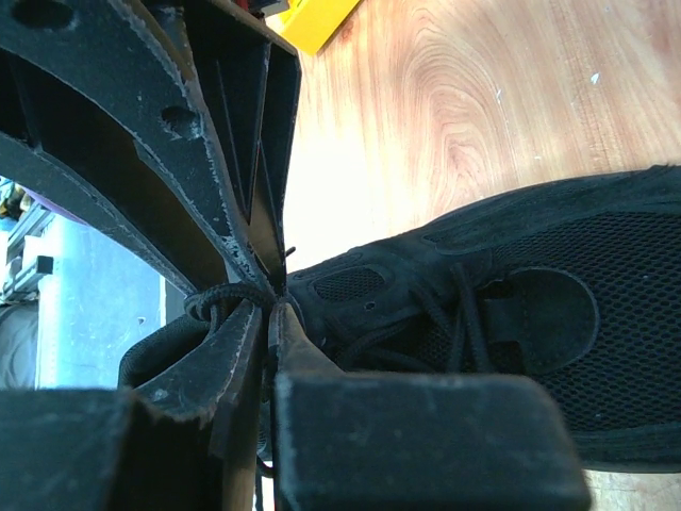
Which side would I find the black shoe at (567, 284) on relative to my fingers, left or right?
Confirmed: right.
